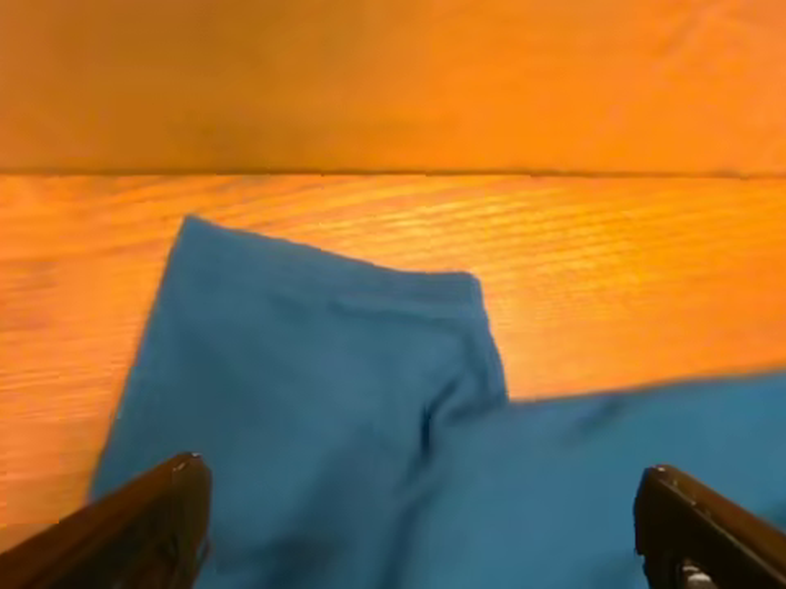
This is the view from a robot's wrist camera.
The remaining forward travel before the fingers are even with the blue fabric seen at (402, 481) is 12.3 centimetres.
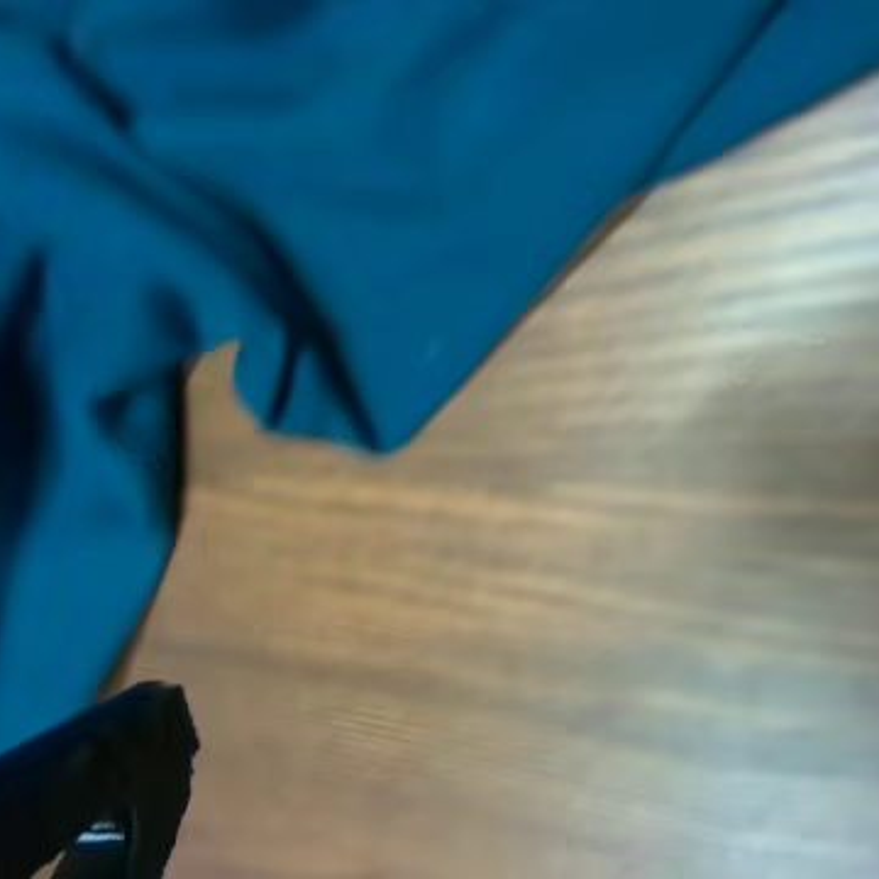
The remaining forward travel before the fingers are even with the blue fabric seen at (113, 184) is 23.7 centimetres.
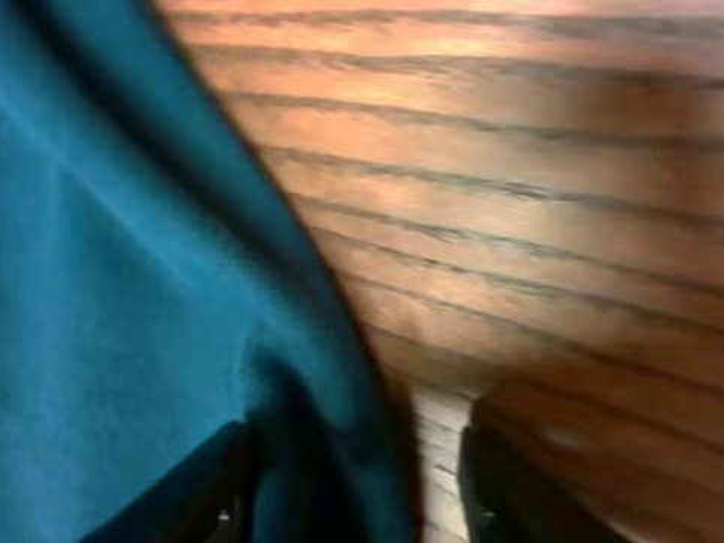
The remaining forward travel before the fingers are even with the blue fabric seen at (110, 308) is 3.2 centimetres.
